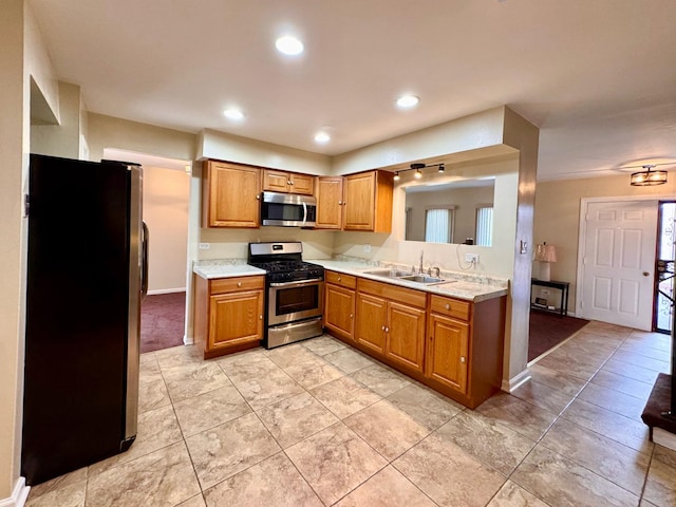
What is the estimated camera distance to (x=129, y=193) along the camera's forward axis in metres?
1.91

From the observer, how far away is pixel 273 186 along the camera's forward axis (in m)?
3.88

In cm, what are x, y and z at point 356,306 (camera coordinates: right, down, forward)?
(21, 62, 356)

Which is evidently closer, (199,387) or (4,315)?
(4,315)

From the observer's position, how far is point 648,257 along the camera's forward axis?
4625 mm

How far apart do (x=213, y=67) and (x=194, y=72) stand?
0.19m

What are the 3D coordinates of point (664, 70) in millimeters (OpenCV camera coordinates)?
(2011, -1127, 1883)

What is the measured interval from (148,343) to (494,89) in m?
4.39

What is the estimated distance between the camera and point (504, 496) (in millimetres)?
1674

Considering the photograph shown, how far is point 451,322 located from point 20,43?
3.14m

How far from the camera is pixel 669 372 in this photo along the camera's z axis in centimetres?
329

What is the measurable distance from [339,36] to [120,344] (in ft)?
7.38

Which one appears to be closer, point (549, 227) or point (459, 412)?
point (459, 412)

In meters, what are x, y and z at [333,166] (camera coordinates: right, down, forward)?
(-0.07, -1.27, 4.45)

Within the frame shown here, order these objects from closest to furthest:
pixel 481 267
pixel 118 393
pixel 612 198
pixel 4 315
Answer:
1. pixel 4 315
2. pixel 118 393
3. pixel 481 267
4. pixel 612 198

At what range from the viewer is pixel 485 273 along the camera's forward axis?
3.03 metres

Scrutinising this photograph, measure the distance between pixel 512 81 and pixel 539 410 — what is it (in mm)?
2551

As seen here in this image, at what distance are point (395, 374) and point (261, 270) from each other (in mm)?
1846

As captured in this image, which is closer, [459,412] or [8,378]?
[8,378]

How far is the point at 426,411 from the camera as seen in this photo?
247 cm

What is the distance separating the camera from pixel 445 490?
1.71 m

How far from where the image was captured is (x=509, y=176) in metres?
2.82

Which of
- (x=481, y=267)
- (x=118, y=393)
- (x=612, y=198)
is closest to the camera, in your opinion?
(x=118, y=393)
